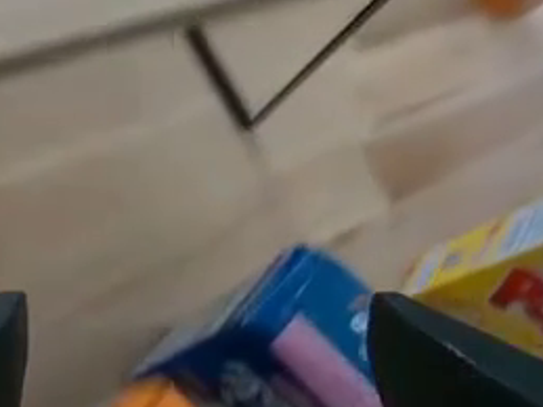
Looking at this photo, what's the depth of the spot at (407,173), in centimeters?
42.2
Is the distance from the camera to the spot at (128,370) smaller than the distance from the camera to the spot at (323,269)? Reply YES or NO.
NO
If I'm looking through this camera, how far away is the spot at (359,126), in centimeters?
41.7
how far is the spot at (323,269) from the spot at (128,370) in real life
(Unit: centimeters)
12.6
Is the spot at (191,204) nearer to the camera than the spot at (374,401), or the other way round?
spot at (374,401)
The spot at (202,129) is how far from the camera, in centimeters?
36.0
